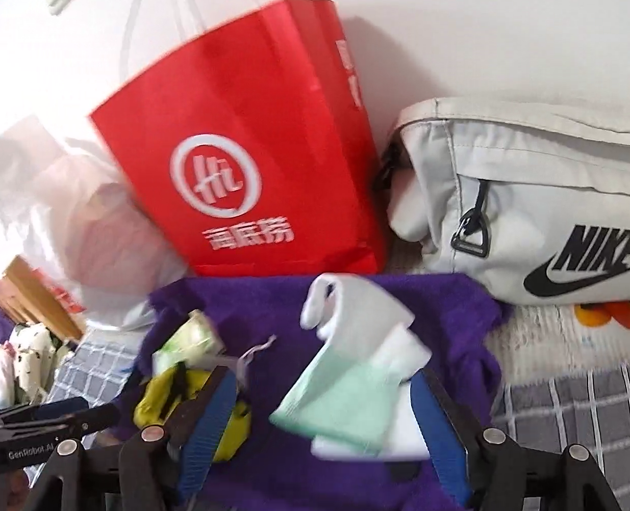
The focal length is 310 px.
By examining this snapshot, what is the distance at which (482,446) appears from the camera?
0.191 feet

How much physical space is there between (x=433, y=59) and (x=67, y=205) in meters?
0.412

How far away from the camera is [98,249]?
30.5 centimetres

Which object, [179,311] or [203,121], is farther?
[179,311]

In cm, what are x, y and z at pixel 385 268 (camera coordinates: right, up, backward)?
(7.5, -1.3, -32.7)

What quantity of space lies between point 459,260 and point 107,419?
0.311 m

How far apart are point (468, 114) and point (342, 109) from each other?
0.307 ft

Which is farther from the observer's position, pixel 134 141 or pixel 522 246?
pixel 134 141

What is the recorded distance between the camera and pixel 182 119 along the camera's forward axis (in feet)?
0.730

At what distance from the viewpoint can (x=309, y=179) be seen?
242 mm

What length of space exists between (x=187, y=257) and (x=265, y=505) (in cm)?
28.1

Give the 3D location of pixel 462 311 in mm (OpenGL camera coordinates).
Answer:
(117, -42, -227)

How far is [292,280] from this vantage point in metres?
0.311

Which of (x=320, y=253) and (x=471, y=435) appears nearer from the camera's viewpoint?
(x=471, y=435)

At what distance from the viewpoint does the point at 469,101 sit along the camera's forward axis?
189 millimetres

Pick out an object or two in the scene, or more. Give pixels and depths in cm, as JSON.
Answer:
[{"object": "stiff red paper bag", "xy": [246, 149], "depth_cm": 23.2}, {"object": "limp white glove", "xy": [348, 304], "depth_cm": 20.5}, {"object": "folded mint cloth", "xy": [343, 403], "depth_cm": 18.3}]

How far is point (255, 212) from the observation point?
275mm

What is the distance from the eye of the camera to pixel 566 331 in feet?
0.685
